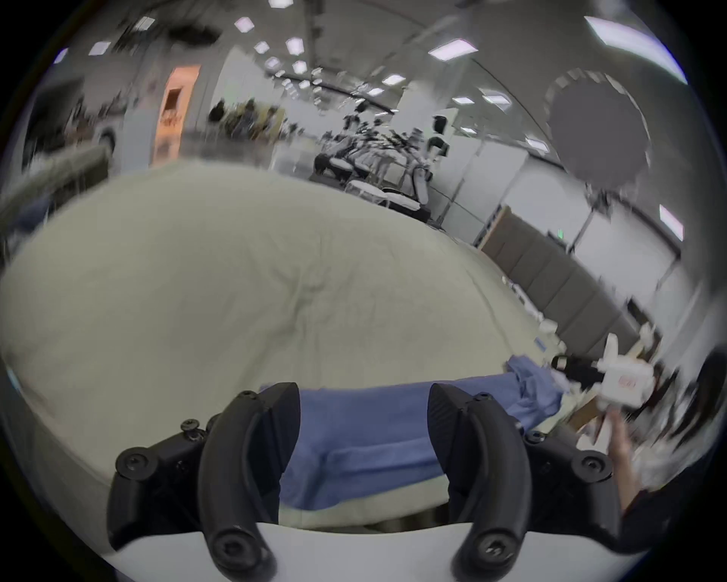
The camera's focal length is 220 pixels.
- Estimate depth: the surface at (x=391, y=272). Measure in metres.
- Close to 0.50 metres.
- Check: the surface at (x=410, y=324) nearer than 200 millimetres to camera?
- No.
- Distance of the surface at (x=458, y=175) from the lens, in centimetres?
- 313 centimetres from the camera.
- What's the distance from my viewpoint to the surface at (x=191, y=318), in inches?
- Maybe 8 inches.
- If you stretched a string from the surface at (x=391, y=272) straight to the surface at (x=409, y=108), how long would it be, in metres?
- Somewhere around 6.36 metres.
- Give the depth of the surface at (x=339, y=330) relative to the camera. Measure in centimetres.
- 29 centimetres.
